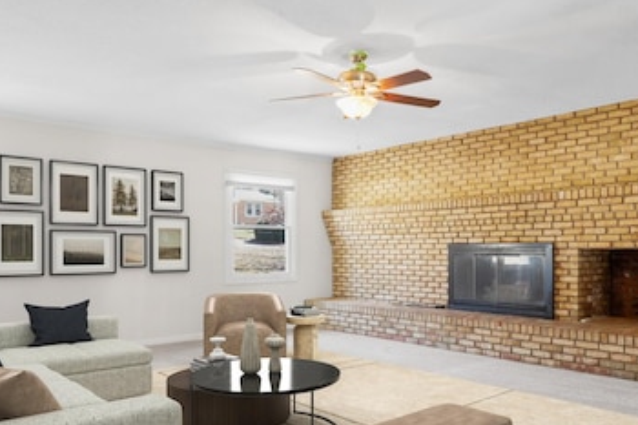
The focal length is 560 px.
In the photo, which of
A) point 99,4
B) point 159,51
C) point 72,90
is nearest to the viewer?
point 99,4

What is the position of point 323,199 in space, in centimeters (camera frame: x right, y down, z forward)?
(8, -18, 855)

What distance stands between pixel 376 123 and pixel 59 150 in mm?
3432

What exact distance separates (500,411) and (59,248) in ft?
15.5

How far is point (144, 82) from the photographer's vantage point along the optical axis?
4860 mm

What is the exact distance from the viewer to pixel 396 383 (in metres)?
4.58

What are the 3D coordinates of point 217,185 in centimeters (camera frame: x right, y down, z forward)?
(-130, -34, 737)

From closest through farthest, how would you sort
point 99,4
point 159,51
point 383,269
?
point 99,4
point 159,51
point 383,269

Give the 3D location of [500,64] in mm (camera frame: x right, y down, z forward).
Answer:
(1380, -1108, 4254)

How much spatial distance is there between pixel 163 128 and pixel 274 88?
82.2 inches

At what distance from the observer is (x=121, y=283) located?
21.3 ft

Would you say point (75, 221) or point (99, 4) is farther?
point (75, 221)

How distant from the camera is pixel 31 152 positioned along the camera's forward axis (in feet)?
19.7

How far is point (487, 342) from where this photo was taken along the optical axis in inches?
226

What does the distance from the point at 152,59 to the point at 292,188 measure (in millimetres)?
4103

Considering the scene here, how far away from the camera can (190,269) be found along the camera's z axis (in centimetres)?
707

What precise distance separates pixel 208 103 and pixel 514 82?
2800mm

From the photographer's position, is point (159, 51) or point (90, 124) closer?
point (159, 51)

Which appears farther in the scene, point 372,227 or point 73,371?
point 372,227

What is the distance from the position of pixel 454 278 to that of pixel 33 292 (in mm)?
4710

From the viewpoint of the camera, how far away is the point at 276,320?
5.41 metres

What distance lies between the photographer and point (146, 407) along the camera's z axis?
2.02 m

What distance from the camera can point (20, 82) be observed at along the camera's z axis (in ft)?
15.9
